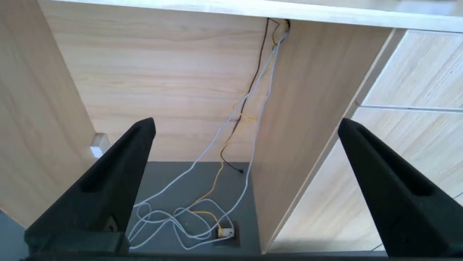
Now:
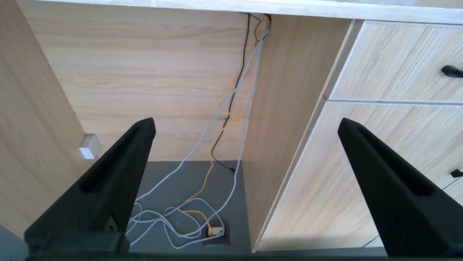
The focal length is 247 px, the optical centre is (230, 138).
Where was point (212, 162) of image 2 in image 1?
[222, 163]
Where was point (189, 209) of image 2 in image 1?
[199, 210]
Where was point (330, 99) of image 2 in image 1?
[362, 105]
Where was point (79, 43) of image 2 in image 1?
[96, 43]
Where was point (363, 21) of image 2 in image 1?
[406, 30]
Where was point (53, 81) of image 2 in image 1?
[68, 80]
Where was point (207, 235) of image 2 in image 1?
[217, 236]
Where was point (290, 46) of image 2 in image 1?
[314, 51]
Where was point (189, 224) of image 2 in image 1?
[199, 225]
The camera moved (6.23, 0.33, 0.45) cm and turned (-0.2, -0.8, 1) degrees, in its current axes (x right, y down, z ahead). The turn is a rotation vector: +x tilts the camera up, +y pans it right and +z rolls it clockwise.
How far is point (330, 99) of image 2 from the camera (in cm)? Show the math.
Match in image 1: (362, 105)
Lens distortion: small
Corrected for the turn = (362, 105) rotated by (0.2, 0.8, -1) degrees = (366, 102)
Parallax in x = 366 - 330 = 36 px
Pixels from centre = 366 - 230 = 136 px
Depth = (focal length × move right - pixels from centre × move ahead) / parallax = (247 × 6.23 - 136 × 0.45) / 36 = (1538.81 - 61.2) / 36 = 1477.61 / 36 = 41.0 cm
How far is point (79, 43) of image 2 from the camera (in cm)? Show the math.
Match in image 1: (96, 43)
Lens distortion: small
Corrected for the turn = (96, 43) rotated by (0.2, 0.8, -1) degrees = (99, 45)
Parallax in x = 99 - 79 = 20 px
Pixels from centre = 99 - 230 = -131 px
Depth = (focal length × move right - pixels from centre × move ahead) / parallax = (247 × 6.23 - (-131) × 0.45) / 20 = (1538.81 - (-58.95)) / 20 = 1597.76 / 20 = 79.9 cm
